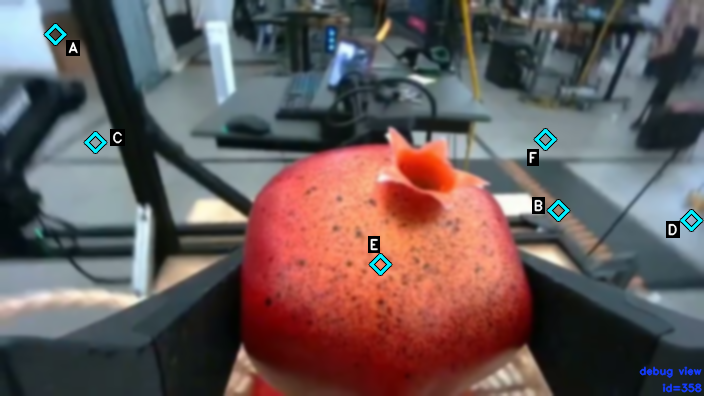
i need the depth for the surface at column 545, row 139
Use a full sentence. From the viewpoint of this photo, the surface at column 545, row 139 is 10.8 ft away.
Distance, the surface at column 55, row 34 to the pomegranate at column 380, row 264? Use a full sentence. The distance separating the surface at column 55, row 34 and the pomegranate at column 380, row 264 is roughly 18.1 ft.
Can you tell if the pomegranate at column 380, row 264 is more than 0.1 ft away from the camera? Yes
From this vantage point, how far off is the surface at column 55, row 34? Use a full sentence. The surface at column 55, row 34 lies at roughly 13.2 ft from the camera.
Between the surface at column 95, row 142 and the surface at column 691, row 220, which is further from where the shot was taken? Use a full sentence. Between the surface at column 691, row 220 and the surface at column 95, row 142, the one lying at greater depth is the surface at column 95, row 142.
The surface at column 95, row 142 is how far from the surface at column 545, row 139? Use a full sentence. The surface at column 545, row 139 and the surface at column 95, row 142 are 13.0 ft apart.
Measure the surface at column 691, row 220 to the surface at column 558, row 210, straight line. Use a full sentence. From the surface at column 691, row 220 to the surface at column 558, row 210 it is 2.8 ft.
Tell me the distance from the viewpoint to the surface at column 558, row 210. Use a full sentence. The z-distance from the camera to the surface at column 558, row 210 is 7.5 ft.
